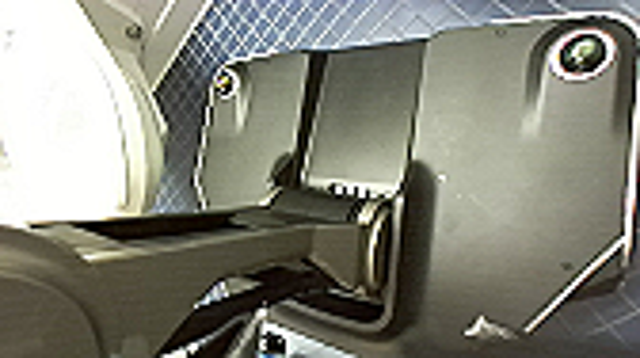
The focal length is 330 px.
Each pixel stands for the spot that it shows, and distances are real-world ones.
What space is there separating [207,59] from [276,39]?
28.4 centimetres

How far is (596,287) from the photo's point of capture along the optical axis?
0.35 metres

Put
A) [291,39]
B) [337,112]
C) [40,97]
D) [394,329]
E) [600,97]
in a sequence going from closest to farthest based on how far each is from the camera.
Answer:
[600,97] < [394,329] < [337,112] < [40,97] < [291,39]

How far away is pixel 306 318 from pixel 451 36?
0.45 m

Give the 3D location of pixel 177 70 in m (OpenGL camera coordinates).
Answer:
(-0.474, 0.396, -1.176)

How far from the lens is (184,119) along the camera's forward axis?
1.16m

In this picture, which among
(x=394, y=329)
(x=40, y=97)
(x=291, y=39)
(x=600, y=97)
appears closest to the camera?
(x=600, y=97)

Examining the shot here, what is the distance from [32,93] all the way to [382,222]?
0.83 m

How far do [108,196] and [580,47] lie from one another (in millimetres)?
737

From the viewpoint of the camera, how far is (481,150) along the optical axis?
410 millimetres

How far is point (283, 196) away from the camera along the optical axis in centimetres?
49.7

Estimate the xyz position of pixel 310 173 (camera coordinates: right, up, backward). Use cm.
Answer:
(-0.1, 1.5, -56.3)

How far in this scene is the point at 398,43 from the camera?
534mm

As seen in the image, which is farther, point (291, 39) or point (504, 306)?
point (291, 39)

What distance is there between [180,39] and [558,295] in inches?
47.78

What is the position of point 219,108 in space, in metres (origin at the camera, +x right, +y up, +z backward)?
(-0.180, 0.144, -0.653)

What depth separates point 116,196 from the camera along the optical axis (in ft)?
1.97

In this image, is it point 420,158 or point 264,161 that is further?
point 264,161

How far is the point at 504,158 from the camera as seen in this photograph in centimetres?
39.6

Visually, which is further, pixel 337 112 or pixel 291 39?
pixel 291 39

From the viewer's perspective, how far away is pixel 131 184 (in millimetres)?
604

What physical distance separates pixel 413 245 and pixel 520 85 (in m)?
0.23

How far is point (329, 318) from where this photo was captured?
0.48 meters
